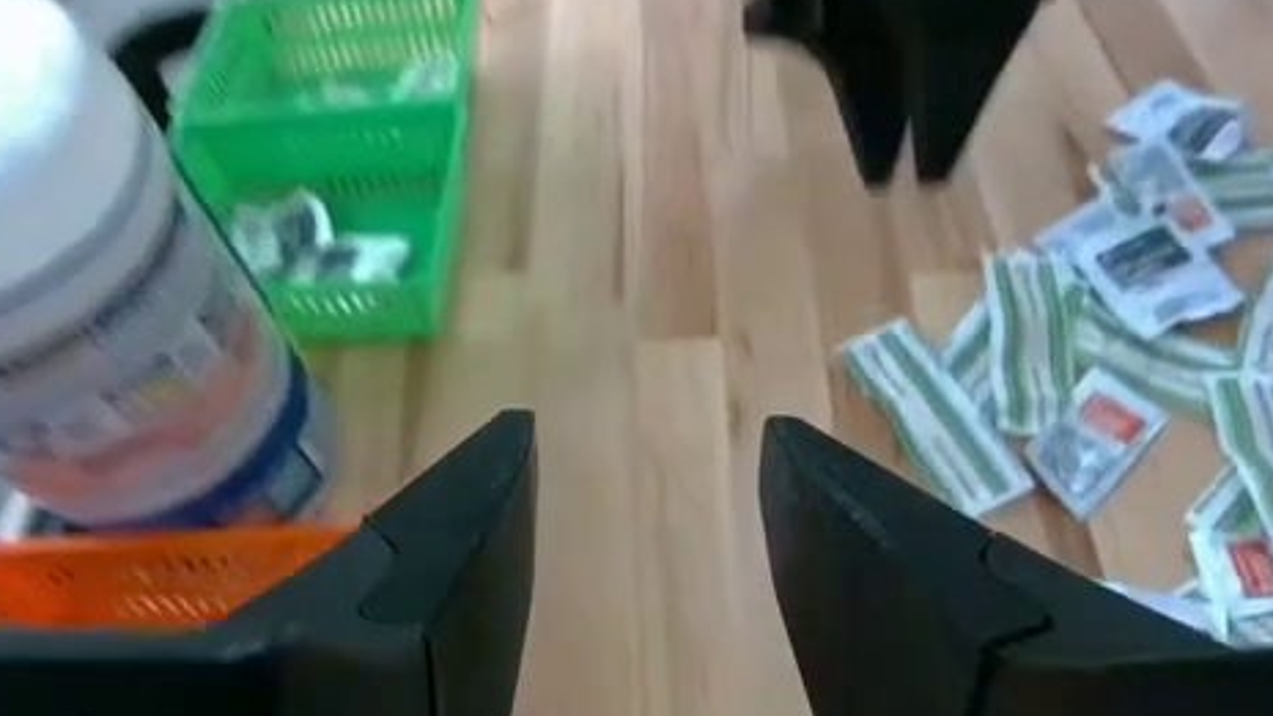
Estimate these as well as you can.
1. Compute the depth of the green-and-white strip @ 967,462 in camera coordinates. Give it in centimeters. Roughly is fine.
36 cm
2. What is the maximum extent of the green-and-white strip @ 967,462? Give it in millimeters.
91 mm
